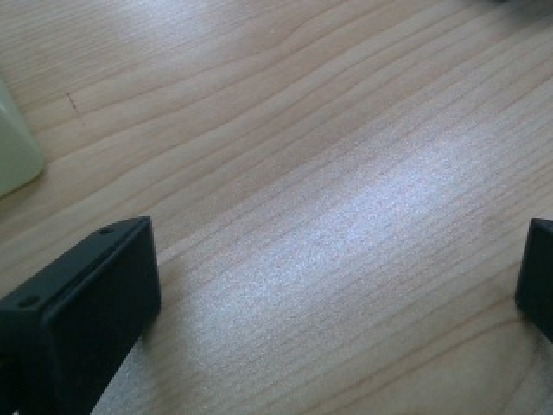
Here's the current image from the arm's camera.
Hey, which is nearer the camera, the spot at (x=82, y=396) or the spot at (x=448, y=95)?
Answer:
the spot at (x=82, y=396)
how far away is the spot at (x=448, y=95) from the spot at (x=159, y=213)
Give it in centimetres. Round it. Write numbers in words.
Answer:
ten centimetres
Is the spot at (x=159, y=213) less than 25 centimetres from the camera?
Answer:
yes
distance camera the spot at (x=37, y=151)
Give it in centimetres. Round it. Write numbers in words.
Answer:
twelve centimetres
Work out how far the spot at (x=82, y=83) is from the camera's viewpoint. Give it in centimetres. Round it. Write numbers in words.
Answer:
fourteen centimetres
